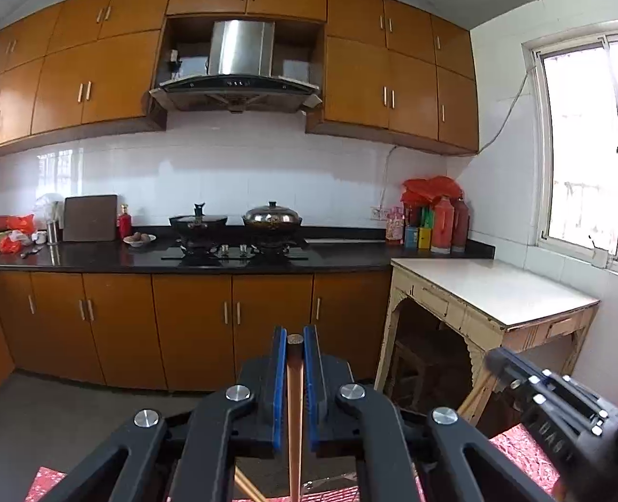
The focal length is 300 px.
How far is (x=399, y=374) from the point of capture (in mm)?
1289

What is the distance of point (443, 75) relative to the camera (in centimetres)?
148.9

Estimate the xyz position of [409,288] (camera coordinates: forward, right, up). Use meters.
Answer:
(1.220, 0.432, -0.157)

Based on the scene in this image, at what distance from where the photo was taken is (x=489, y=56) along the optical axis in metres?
1.37

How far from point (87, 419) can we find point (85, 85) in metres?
1.71

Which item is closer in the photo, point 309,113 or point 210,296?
point 210,296

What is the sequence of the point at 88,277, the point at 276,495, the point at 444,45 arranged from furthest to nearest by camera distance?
the point at 444,45, the point at 88,277, the point at 276,495

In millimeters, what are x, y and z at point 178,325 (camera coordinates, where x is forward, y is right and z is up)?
(1235, -596, -338)

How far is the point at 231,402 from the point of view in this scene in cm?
7.0

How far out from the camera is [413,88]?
146.2cm

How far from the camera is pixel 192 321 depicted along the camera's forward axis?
1248mm

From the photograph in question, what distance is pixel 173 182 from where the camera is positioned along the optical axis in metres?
1.61

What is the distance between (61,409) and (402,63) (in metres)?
2.67

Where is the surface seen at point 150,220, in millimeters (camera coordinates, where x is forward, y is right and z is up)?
(1610, -952, 191)

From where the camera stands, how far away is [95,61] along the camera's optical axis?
1021mm

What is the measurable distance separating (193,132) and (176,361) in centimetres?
128.4

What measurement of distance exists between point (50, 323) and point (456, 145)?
2530 millimetres

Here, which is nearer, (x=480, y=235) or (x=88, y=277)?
(x=88, y=277)

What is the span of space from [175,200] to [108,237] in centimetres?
47.9

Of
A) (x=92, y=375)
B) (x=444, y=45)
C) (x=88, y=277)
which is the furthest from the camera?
(x=444, y=45)

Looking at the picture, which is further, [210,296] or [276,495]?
[210,296]

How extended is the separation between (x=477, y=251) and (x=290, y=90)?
145.2 centimetres

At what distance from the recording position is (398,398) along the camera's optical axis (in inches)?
53.23
